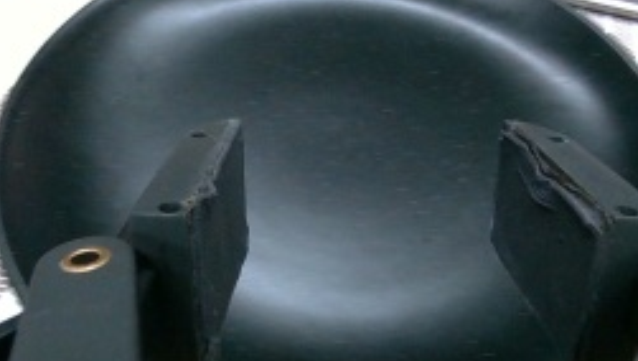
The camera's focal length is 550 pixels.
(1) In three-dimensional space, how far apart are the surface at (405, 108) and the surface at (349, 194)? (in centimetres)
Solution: Around 4.4 centimetres
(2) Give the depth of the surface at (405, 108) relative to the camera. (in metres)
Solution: Around 0.201 metres
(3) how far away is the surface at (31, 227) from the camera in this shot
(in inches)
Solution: Around 5.8 inches
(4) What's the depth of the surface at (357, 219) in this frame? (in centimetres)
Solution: Around 17.2 centimetres
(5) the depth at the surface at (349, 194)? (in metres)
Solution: Around 0.177 metres
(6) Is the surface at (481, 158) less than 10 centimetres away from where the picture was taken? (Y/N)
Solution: N
